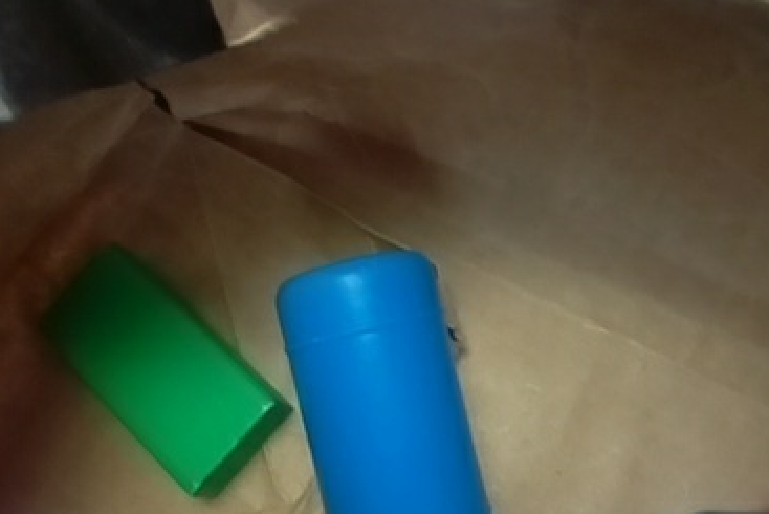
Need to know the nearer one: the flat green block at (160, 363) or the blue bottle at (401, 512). blue bottle
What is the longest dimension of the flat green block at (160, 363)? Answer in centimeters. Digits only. 6.3
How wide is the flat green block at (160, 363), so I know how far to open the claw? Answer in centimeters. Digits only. 3.1
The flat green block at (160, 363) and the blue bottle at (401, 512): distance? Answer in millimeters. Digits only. 69
